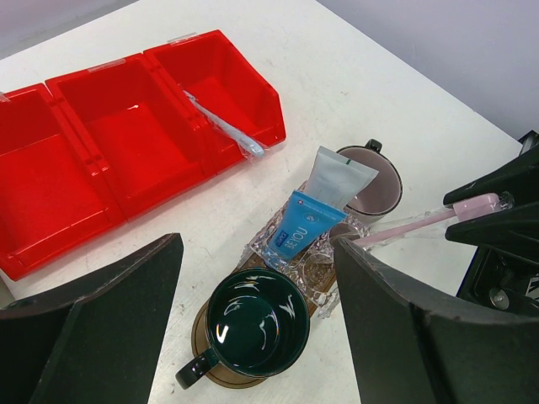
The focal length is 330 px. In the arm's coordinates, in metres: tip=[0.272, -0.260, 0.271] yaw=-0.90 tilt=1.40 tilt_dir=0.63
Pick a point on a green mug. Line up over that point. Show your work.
Green mug: at (257, 315)
Going straight down, the gripper lands at: (218, 323)
Offset right in the picture ≈ 0.039 m
Offset up in the picture ≈ 0.011 m
Picture right, in the arm's axes = (cos(yaw), sin(yaw)) = (cos(-0.90), sin(-0.90)) = (0.622, -0.783)
Picture up, in the arm's axes = (-sin(yaw), cos(yaw)) = (0.783, 0.622)
Move = offset right × picture right + offset up × picture up = 0.039 × (0.622, -0.783) + 0.011 × (0.783, 0.622) = (0.033, -0.024) m
Target = tip + move = (0.272, -0.260) + (0.033, -0.024) = (0.305, -0.284) m
Distance to move = √(0.033² + (-0.024)²) = 0.041 m
Lined up before the move (within 0.02 m)? 0.041 ≥ 0.02, so no
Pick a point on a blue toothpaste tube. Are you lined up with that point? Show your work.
Blue toothpaste tube: at (307, 218)
Going straight down, the gripper lands at: (218, 323)
Offset right in the picture ≈ 0.058 m
Offset up in the picture ≈ 0.067 m
Picture right, in the arm's axes = (cos(yaw), sin(yaw)) = (cos(-0.90), sin(-0.90)) = (0.622, -0.783)
Picture up, in the arm's axes = (-sin(yaw), cos(yaw)) = (0.783, 0.622)
Move = offset right × picture right + offset up × picture up = 0.058 × (0.622, -0.783) + 0.067 × (0.783, 0.622) = (0.089, -0.004) m
Target = tip + move = (0.272, -0.260) + (0.089, -0.004) = (0.361, -0.264) m
Distance to move = √(0.089² + (-0.004)²) = 0.089 m
Lined up (within 0.02 m)? 0.089 ≥ 0.02, so no
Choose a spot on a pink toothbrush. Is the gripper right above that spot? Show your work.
Pink toothbrush: at (482, 205)
Going straight down, the gripper lands at: (218, 323)
Offset right in the picture ≈ 0.166 m
Offset up in the picture ≈ 0.058 m
Picture right, in the arm's axes = (cos(yaw), sin(yaw)) = (cos(-0.90), sin(-0.90)) = (0.622, -0.783)
Picture up, in the arm's axes = (-sin(yaw), cos(yaw)) = (0.783, 0.622)
Move = offset right × picture right + offset up × picture up = 0.166 × (0.622, -0.783) + 0.058 × (0.783, 0.622) = (0.149, -0.094) m
Target = tip + move = (0.272, -0.260) + (0.149, -0.094) = (0.421, -0.354) m
Distance to move = √(0.149² + (-0.094)²) = 0.176 m
Lined up (within 0.02 m)? 0.176 ≥ 0.02, so no
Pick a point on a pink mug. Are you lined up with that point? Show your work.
Pink mug: at (381, 197)
Going straight down, the gripper lands at: (218, 323)
Offset right in the picture ≈ 0.178 m
Offset up in the picture ≈ 0.147 m
Picture right, in the arm's axes = (cos(yaw), sin(yaw)) = (cos(-0.90), sin(-0.90)) = (0.622, -0.783)
Picture up, in the arm's axes = (-sin(yaw), cos(yaw)) = (0.783, 0.622)
Move = offset right × picture right + offset up × picture up = 0.178 × (0.622, -0.783) + 0.147 × (0.783, 0.622) = (0.226, -0.048) m
Target = tip + move = (0.272, -0.260) + (0.226, -0.048) = (0.498, -0.308) m
Distance to move = √(0.226² + (-0.048)²) = 0.231 m
Lined up (within 0.02 m)? 0.231 ≥ 0.02, so no
